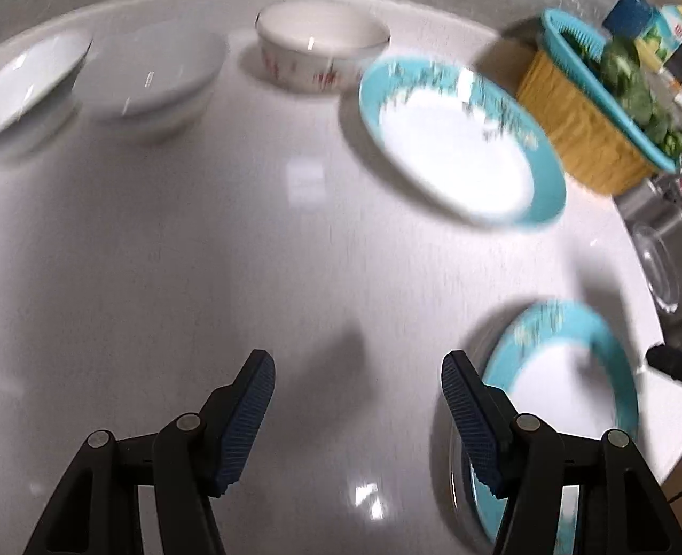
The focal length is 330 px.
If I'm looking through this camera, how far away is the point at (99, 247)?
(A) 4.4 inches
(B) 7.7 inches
B
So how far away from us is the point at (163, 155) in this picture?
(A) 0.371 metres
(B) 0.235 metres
B
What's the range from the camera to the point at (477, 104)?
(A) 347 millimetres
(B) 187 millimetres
A
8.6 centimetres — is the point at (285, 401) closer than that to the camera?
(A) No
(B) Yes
A
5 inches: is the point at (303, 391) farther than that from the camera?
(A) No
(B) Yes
B
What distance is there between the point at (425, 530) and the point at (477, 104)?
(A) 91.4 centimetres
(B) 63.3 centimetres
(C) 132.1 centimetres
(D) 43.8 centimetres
D
